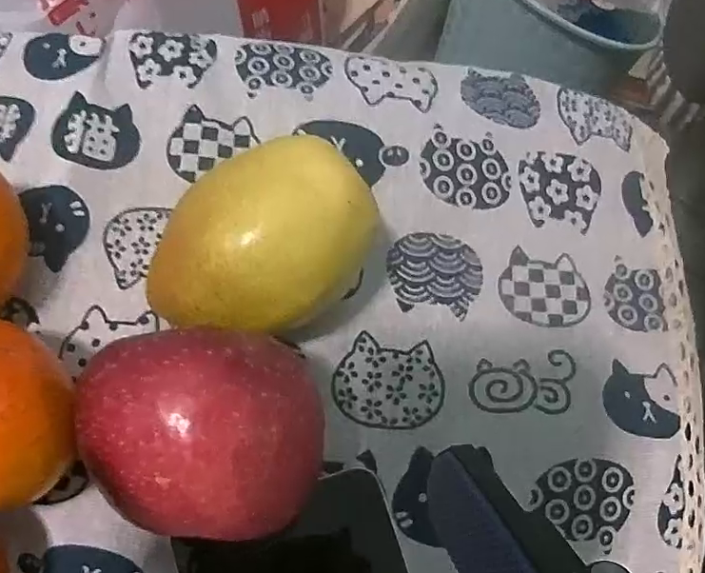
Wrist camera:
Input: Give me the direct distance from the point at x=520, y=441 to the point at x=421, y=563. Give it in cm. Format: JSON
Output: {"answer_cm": 5.6}
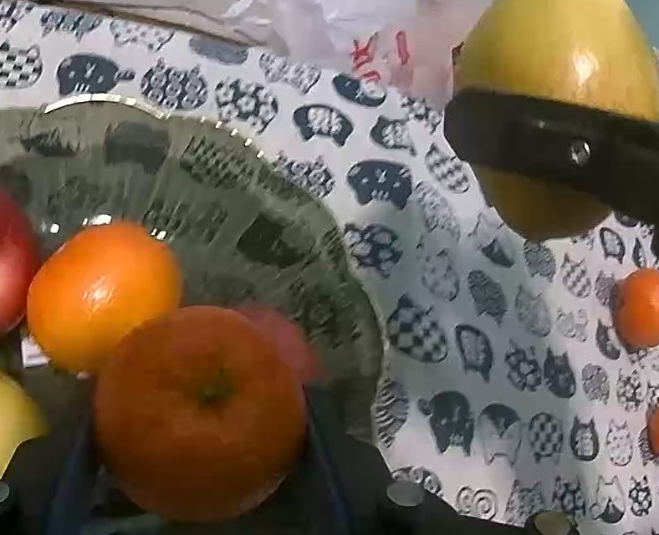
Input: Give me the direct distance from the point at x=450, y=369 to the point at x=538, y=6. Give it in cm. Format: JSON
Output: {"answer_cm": 19.6}
